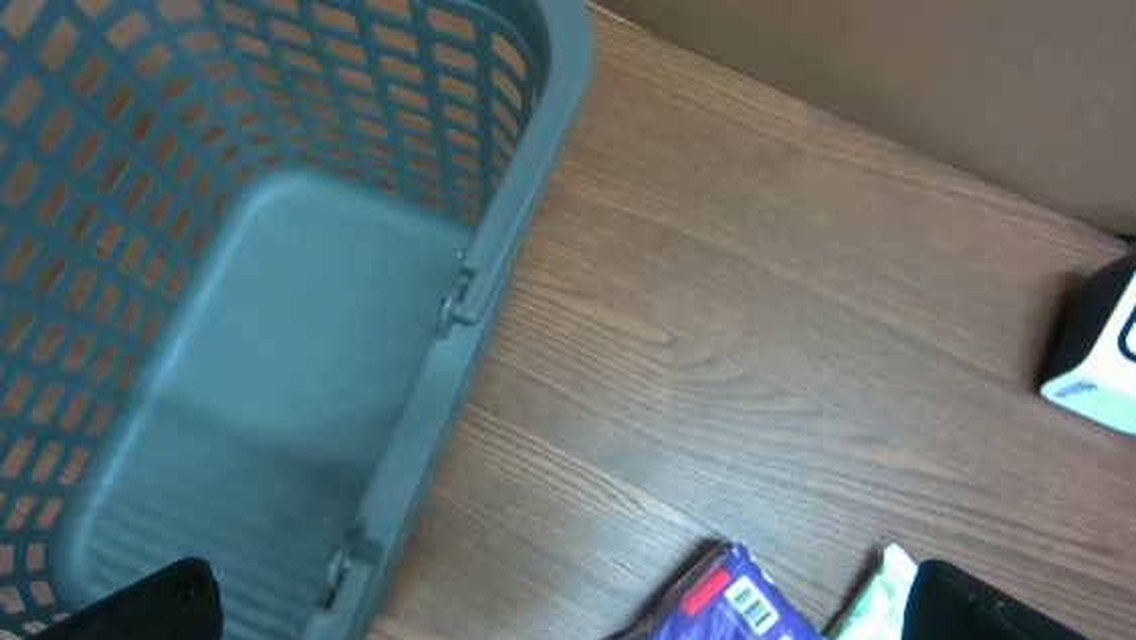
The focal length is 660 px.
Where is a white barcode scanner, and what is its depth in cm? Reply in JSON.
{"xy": [1120, 372], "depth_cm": 46.6}
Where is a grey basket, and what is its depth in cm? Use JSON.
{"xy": [222, 182], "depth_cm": 50.0}
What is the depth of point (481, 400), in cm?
51.8
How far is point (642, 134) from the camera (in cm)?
57.7
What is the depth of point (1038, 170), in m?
0.540
